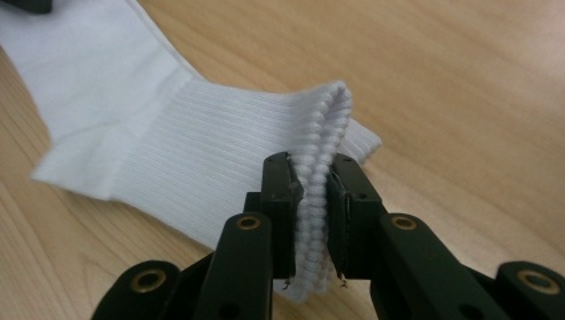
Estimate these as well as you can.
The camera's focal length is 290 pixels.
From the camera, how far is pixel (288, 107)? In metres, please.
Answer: roughly 0.136 metres
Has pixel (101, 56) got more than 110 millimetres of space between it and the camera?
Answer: yes
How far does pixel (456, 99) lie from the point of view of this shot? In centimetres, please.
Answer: roughly 14.4 centimetres
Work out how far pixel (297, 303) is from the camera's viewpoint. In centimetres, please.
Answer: roughly 10.1 centimetres
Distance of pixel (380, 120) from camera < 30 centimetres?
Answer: yes
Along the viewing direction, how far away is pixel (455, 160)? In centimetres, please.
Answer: roughly 13.2 centimetres
